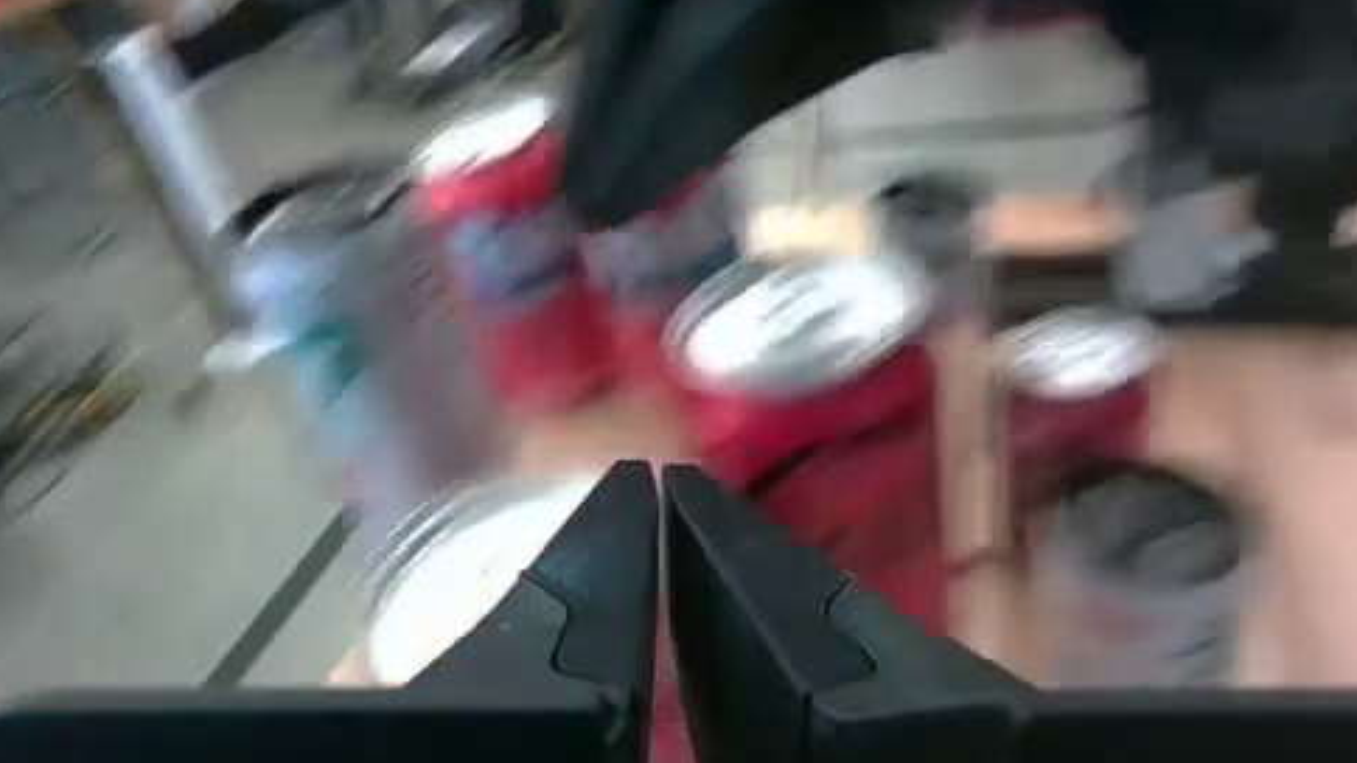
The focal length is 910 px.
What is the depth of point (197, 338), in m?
2.874
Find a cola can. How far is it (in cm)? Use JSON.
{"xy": [1142, 570], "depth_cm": 26.2}
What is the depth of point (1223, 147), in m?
0.517
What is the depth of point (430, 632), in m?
0.160
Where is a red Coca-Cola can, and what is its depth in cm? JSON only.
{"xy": [794, 335], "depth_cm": 20.1}
